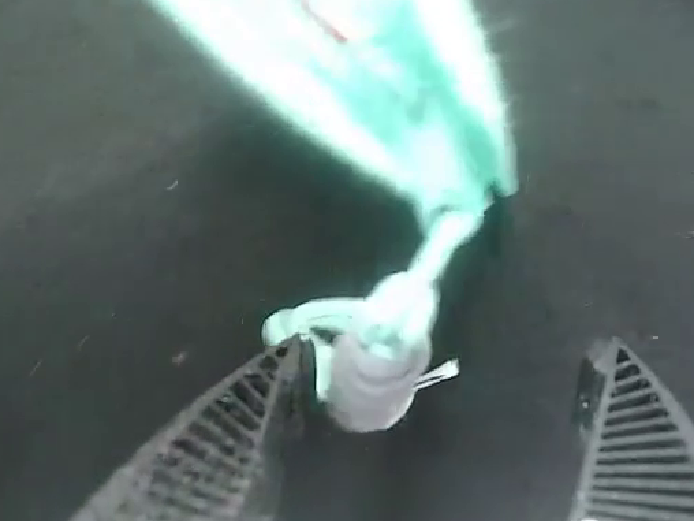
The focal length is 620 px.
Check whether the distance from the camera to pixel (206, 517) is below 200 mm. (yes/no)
Yes.

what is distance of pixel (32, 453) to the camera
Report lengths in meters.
About 0.181 m.

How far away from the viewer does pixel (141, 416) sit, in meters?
About 0.191 m.

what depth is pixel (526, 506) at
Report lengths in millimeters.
About 202 mm.

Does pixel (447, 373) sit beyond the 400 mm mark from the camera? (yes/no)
No.

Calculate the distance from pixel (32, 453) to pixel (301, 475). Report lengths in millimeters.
About 78 mm.

